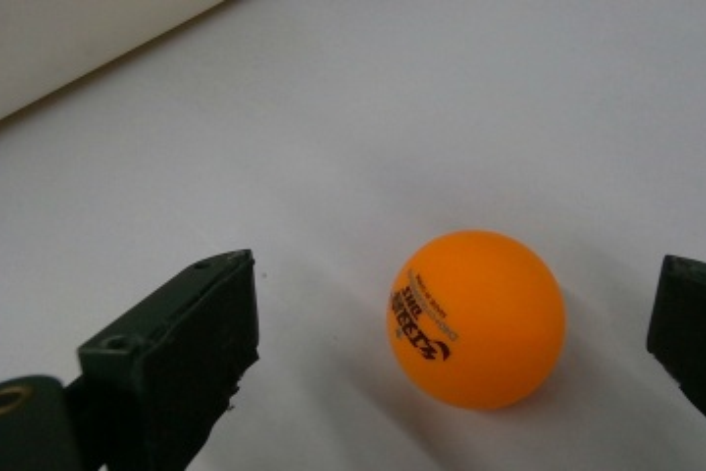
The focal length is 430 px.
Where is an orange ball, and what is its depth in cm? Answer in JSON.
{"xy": [477, 318], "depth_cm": 8.2}
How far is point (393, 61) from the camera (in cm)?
18.2
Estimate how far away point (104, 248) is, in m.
0.137
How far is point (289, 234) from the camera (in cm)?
13.7
